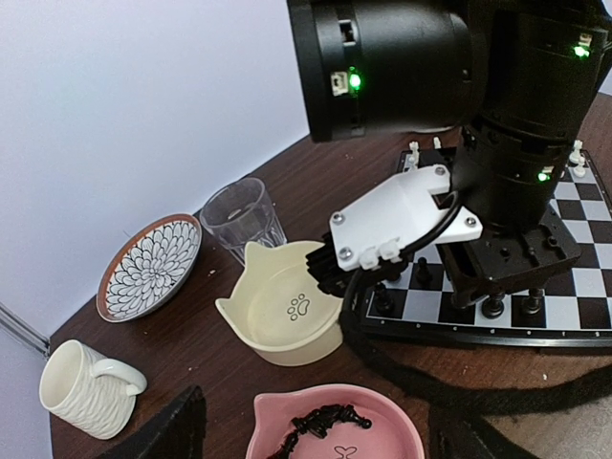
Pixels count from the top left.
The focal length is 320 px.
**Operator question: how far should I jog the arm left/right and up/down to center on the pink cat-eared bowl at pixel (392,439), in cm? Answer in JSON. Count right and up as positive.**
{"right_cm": 5.5, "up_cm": -13.1}

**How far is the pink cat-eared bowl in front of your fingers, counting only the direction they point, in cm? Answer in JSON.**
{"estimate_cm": 6.1}

